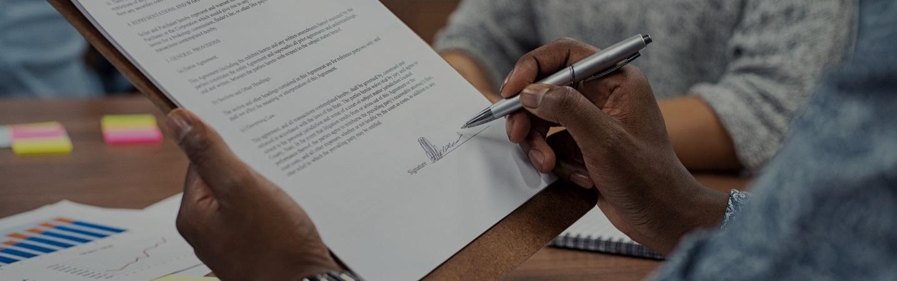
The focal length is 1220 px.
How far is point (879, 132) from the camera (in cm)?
54.6
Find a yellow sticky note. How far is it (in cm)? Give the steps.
Location: (43, 146)
Endpoints: (12, 147), (71, 145)
Size in the image = sqrt((71 - 12)^2 + (147 - 145)^2) = 59 px
Actual size ≈ 5.6 cm
Depth = focal length * actual size / size in the image = 1220 * 5.6 / 59 = 115.8 cm
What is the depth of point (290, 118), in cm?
74.6
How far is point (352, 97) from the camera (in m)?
0.780
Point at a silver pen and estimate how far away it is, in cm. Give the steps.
Location: (572, 75)
Endpoints: (461, 127), (651, 39)
Size in the image = sqrt((651 - 461)^2 + (127 - 39)^2) = 209 px
Actual size ≈ 14.1 cm
Depth = focal length * actual size / size in the image = 1220 * 14.1 / 209 = 82.3 cm
